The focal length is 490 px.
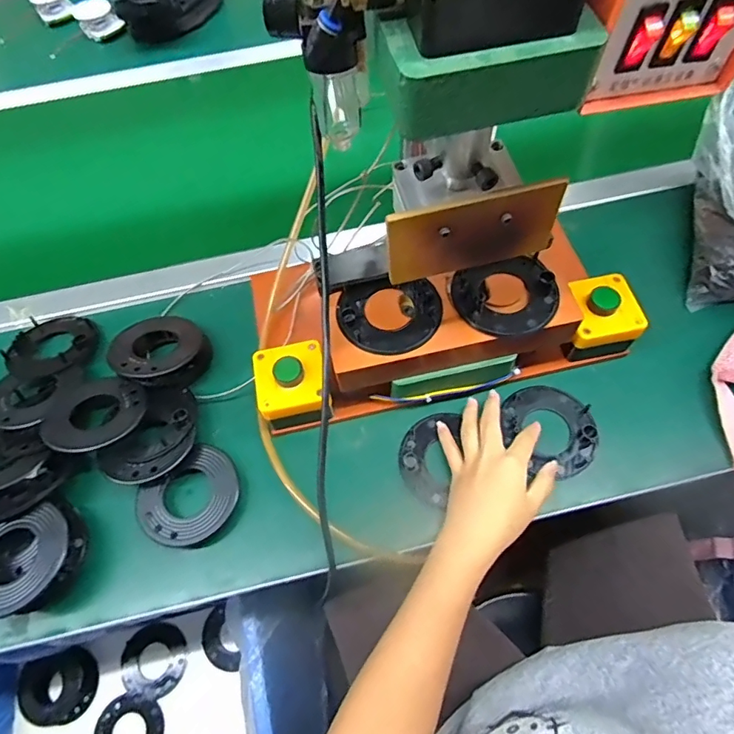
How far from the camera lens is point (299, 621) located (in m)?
0.679

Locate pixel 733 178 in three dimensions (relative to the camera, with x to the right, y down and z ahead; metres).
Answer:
(0.370, -0.190, 0.490)

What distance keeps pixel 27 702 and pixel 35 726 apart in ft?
0.112

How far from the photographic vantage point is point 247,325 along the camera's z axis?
580mm

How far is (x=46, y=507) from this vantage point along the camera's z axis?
437 mm

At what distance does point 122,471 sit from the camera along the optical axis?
45.9 cm

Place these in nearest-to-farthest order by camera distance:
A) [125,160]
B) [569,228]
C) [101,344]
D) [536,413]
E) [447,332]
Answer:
1. [447,332]
2. [536,413]
3. [101,344]
4. [569,228]
5. [125,160]

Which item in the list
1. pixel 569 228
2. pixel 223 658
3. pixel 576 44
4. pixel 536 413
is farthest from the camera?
pixel 223 658

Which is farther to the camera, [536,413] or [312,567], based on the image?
[536,413]

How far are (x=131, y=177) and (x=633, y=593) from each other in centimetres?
120.0

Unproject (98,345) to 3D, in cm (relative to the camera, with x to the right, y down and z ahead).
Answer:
(-30.7, -2.5, 55.6)

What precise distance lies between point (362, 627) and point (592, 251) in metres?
0.566

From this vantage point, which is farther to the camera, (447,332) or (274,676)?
(274,676)

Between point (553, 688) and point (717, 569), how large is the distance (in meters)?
0.541

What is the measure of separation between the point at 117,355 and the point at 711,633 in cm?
55.2

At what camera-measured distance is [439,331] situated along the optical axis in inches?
17.39

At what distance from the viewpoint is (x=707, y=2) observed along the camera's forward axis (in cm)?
22.6

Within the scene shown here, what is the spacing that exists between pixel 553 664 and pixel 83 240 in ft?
4.076

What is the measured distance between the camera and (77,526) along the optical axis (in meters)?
0.453

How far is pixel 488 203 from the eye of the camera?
0.311 meters

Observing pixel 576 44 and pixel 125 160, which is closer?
pixel 576 44

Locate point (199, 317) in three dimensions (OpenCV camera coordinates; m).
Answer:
(-0.202, -0.060, 0.585)

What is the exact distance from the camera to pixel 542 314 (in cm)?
43.9
